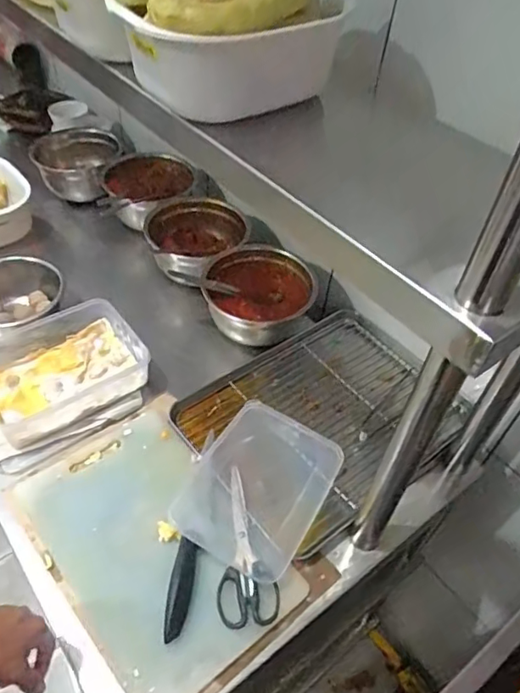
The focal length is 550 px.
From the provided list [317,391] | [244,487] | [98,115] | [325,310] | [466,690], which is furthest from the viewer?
[98,115]

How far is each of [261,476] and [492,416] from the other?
0.317 m

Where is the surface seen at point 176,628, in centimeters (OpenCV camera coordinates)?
(-9.7, 32.6, 62.3)

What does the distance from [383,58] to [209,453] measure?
0.600m

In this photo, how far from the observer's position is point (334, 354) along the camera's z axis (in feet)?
3.131

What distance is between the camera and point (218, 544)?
68.6cm

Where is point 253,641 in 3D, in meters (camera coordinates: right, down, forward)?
(-0.008, 0.340, 0.623)

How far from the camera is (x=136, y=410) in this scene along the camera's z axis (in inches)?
33.25

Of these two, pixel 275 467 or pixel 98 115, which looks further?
pixel 98 115

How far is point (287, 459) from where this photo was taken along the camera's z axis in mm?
781

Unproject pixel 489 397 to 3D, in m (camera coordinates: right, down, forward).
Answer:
(0.291, 0.065, 0.698)

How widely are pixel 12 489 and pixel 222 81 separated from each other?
0.585m

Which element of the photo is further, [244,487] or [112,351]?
[112,351]

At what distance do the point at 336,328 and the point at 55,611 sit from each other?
2.043 feet

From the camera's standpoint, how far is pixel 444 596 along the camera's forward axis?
1336mm

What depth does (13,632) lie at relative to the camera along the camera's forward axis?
20.38 inches

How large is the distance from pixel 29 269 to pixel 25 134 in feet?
2.207

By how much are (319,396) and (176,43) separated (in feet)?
1.824

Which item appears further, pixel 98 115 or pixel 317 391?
pixel 98 115

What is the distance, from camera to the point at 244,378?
0.889 metres

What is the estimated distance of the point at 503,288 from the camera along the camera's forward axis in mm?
396

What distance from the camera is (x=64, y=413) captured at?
788mm

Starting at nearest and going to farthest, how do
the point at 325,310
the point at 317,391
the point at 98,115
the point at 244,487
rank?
the point at 244,487 < the point at 317,391 < the point at 325,310 < the point at 98,115
